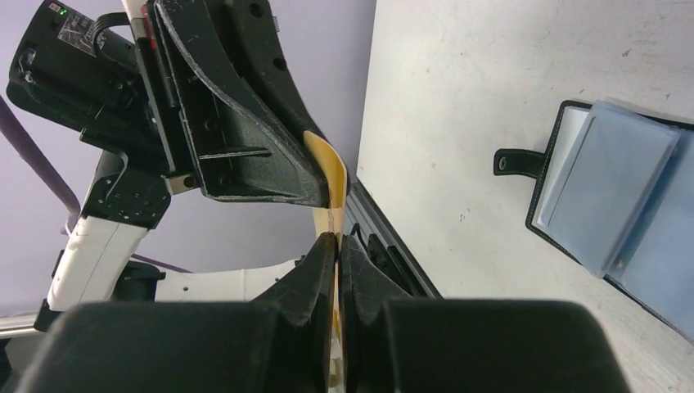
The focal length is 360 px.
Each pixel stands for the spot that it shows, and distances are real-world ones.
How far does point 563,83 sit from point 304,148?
0.217 m

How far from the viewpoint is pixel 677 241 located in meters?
0.186

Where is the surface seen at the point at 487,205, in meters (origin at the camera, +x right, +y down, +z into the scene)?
(0.140, 0.010, 0.346)

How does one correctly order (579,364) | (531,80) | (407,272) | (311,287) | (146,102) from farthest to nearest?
(407,272), (531,80), (146,102), (311,287), (579,364)

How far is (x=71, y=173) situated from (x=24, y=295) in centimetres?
29.3

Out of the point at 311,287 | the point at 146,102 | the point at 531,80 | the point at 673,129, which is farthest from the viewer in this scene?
the point at 531,80

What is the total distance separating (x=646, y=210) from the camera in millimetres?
200

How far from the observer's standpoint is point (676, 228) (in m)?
0.186

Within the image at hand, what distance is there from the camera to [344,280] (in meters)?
0.093

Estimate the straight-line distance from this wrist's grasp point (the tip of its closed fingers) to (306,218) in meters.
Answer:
0.676

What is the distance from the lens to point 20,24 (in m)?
0.536

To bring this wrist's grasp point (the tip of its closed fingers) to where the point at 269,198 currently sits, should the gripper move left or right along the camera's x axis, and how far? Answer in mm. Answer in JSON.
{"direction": "left", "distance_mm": 32}

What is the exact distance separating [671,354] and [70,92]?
1.256ft

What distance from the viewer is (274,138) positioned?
15.3cm

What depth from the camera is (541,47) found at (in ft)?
0.908

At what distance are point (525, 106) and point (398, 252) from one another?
0.307m

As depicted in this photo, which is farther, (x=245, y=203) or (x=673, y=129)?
(x=245, y=203)

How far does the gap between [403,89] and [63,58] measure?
0.410m

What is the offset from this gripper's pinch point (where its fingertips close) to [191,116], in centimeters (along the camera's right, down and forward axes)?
(-7.4, -5.8, 3.0)

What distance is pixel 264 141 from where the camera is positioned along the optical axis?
0.162 metres

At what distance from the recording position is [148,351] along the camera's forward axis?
30 millimetres

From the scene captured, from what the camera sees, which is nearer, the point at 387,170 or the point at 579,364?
the point at 579,364

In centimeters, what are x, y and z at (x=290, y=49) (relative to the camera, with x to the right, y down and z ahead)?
(-9.9, -27.1, 65.6)

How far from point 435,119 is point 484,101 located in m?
0.093

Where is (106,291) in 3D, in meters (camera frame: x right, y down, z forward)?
(-0.268, 0.108, 0.396)

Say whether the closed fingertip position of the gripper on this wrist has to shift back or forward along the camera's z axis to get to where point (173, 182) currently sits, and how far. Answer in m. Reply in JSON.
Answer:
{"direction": "forward", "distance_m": 0.038}
